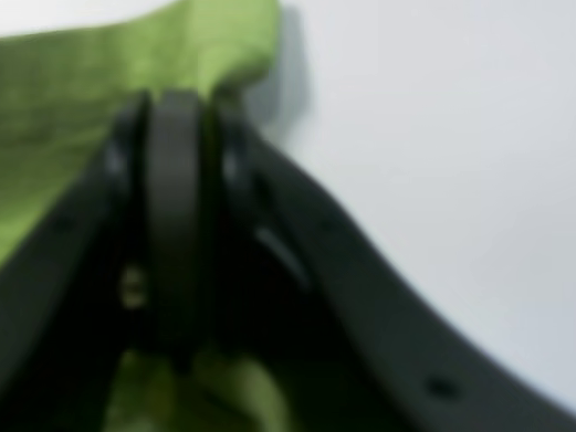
Of the surface at (281, 41) and the surface at (167, 203), the one sitting further away is the surface at (281, 41).
In this photo, of the surface at (557, 21) and the surface at (174, 186), the more distant one is the surface at (557, 21).
The distance from the camera to the surface at (314, 55) is 13.6cm.
The distance separating the surface at (167, 203) and the surface at (174, 186) is roughly 0.3cm.
Measured from the camera, the surface at (160, 37) is 12.7cm away.
The depth at the surface at (556, 144) is 13.6cm.
The distance separating the surface at (556, 144) and the surface at (314, 55) is roughly 5.4cm.
